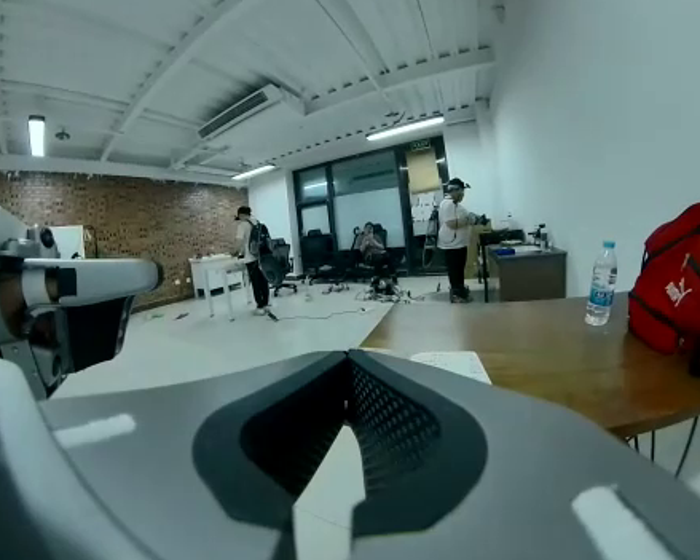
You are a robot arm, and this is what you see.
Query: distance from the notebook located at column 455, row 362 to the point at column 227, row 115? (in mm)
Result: 3283
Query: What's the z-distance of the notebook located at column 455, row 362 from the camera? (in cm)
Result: 49.3
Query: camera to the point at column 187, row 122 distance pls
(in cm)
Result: 257.7
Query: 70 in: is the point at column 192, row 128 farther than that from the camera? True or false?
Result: true
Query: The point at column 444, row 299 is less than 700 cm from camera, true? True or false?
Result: true
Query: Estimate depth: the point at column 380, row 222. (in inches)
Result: 179.0
